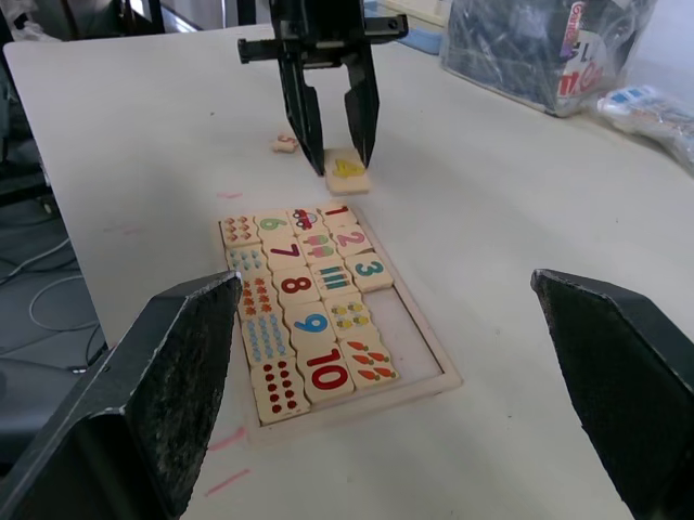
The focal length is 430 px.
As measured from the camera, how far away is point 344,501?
202mm

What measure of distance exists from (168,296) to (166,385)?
1.9 cm

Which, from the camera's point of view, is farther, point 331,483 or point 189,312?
point 331,483

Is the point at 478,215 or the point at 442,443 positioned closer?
the point at 442,443

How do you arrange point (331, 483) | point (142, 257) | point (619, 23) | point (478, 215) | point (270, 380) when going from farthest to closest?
point (619, 23) → point (478, 215) → point (142, 257) → point (270, 380) → point (331, 483)

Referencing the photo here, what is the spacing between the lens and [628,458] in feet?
0.227

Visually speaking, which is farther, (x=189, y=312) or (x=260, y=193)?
(x=260, y=193)

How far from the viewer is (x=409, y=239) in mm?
352

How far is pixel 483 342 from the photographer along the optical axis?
0.278 meters

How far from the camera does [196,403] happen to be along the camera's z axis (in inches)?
2.95

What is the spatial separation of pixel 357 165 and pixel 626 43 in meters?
0.484

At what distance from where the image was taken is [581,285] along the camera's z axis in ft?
0.270

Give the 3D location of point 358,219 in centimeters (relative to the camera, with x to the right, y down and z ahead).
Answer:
(1.0, -3.3, 36.7)

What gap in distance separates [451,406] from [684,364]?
19.5cm

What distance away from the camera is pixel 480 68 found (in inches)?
24.70

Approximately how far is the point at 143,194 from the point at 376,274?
8.86 inches

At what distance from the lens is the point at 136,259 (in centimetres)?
31.5

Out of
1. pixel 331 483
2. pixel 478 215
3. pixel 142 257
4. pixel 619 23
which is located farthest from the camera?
pixel 619 23

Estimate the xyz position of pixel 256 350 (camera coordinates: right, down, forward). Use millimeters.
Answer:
(-55, 57, 259)

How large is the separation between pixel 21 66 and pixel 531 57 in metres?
0.700

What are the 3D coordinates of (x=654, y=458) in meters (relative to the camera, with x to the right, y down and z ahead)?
(0.047, 0.031, 0.064)

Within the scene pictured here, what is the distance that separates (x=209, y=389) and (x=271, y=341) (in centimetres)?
18.5

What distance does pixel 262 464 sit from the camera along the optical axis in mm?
213
